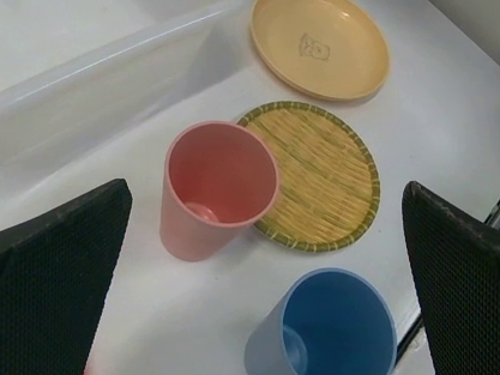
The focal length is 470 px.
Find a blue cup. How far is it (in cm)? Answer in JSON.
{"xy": [323, 348], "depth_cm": 39.6}
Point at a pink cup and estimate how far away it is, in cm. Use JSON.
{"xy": [222, 174], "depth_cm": 40.8}
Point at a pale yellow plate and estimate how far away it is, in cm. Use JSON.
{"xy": [318, 41], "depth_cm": 64.3}
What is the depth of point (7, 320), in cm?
8.4
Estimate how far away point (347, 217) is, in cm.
49.9
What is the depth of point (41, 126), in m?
0.404
